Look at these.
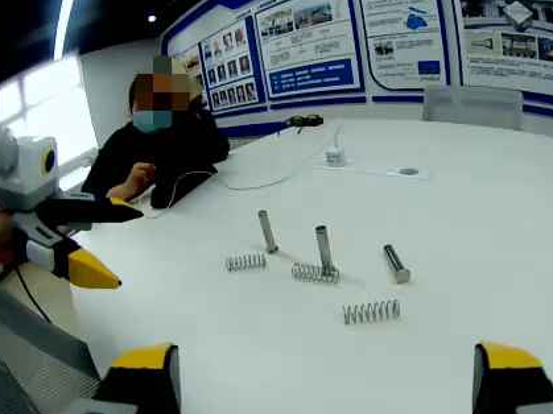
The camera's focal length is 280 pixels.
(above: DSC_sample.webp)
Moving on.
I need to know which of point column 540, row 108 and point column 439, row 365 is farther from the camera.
point column 540, row 108
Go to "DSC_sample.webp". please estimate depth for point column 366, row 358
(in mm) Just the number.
189
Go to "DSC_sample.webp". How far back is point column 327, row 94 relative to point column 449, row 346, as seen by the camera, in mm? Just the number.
2319
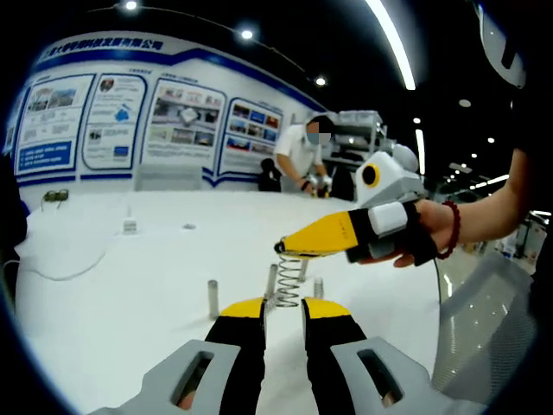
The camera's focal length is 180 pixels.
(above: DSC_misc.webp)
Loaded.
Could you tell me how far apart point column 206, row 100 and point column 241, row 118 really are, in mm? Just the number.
568
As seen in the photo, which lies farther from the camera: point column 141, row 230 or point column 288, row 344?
point column 141, row 230
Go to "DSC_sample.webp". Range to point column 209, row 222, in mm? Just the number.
501
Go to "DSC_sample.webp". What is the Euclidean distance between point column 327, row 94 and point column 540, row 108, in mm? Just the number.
1901
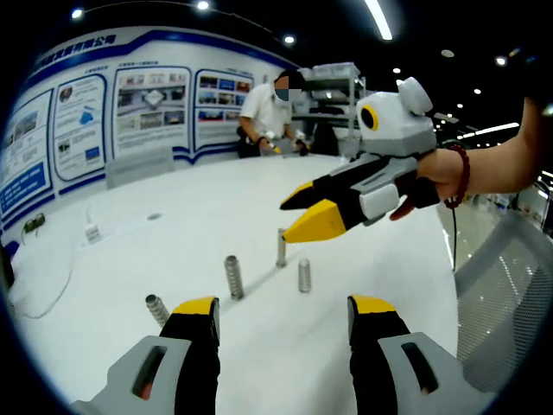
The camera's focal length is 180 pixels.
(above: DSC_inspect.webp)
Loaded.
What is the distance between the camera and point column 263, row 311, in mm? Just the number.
180
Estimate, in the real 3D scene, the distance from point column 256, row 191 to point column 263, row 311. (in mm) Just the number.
426
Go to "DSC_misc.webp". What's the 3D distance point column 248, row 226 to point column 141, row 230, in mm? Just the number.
325
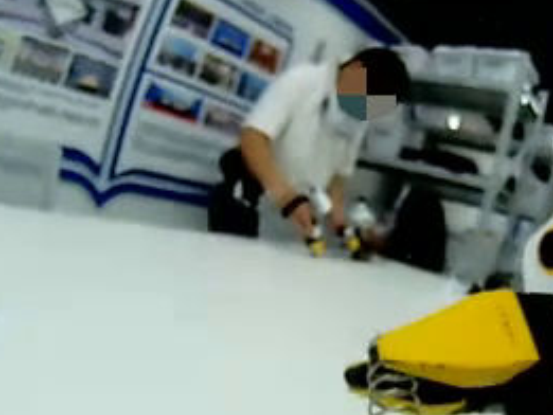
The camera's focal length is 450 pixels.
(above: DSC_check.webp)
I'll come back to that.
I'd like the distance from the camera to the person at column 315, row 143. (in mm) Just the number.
1551
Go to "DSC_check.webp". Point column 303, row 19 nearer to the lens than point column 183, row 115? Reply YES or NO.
NO
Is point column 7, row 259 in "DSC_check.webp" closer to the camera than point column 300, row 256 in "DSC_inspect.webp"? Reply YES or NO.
NO
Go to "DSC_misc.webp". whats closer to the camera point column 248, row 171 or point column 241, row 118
point column 241, row 118
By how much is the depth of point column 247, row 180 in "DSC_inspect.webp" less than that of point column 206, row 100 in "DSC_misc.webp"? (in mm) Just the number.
1136
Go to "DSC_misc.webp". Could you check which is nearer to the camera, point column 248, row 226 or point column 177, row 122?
point column 248, row 226
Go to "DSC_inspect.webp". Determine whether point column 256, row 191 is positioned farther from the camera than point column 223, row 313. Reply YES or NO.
YES
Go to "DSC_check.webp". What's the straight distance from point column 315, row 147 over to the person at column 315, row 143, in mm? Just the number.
15
